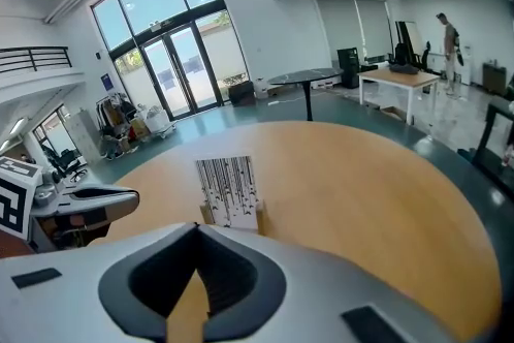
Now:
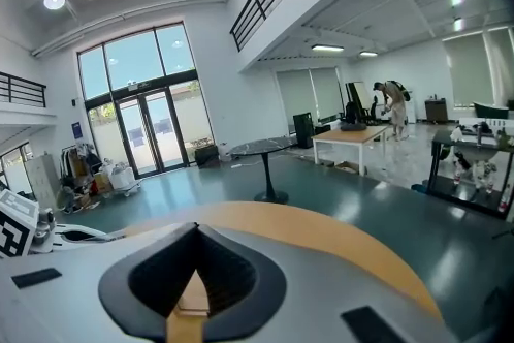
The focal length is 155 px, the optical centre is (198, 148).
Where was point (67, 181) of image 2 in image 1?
[106, 130]
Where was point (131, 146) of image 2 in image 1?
[162, 89]
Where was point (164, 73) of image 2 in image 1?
[187, 7]
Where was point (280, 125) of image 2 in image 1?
[323, 55]
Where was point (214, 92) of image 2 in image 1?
[246, 23]
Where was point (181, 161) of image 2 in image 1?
[214, 100]
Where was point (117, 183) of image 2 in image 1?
[153, 126]
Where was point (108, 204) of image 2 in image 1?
[147, 147]
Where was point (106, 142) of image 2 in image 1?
[137, 88]
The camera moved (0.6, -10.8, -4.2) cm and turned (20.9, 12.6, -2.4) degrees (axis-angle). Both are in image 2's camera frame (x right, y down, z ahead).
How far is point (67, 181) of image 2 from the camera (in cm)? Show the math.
Match in image 1: (106, 130)
Lens distortion: too large to triangulate
Estimated depth ≈ 326.7 cm
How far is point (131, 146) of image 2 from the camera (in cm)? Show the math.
Match in image 1: (162, 89)
Lens distortion: small
Corrected for the turn = (162, 89) rotated by (-20.9, -12.6, 2.4) degrees = (129, 144)
Disparity in x = 129 - 131 = -2 px, too small to triangulate
Estimated depth ≈ 414.0 cm
